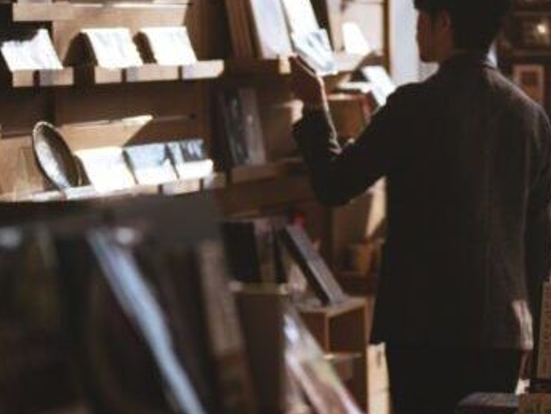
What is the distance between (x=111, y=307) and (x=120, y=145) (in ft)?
10.9

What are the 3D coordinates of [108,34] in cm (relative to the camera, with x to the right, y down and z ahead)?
(-48, -49, 493)

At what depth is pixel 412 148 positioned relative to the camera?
4395mm

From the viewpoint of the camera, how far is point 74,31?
4.85 metres

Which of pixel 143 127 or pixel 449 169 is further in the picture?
pixel 143 127

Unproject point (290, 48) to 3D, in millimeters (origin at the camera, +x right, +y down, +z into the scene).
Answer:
(51, -530, 5811)

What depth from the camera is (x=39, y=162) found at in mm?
4601

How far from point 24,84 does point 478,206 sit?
1.21m

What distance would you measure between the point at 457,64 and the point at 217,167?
1.39m

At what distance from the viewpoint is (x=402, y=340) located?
4358 mm

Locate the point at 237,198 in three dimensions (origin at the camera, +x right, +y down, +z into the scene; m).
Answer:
(-0.13, -0.03, 5.83)

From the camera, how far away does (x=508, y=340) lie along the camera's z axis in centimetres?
437

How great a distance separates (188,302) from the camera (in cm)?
194

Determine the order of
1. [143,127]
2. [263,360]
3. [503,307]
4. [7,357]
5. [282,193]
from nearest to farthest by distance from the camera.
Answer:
1. [7,357]
2. [263,360]
3. [503,307]
4. [143,127]
5. [282,193]

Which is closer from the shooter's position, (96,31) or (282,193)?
(96,31)

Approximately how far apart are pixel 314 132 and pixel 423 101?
40cm

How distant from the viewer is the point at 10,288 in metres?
1.70

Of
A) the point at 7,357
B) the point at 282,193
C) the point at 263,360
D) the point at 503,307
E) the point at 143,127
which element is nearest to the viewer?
the point at 7,357

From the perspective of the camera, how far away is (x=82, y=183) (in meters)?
4.70

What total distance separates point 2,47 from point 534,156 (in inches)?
55.5

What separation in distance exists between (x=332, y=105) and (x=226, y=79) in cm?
56

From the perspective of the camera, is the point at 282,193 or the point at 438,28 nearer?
the point at 438,28

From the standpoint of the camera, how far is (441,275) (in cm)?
436
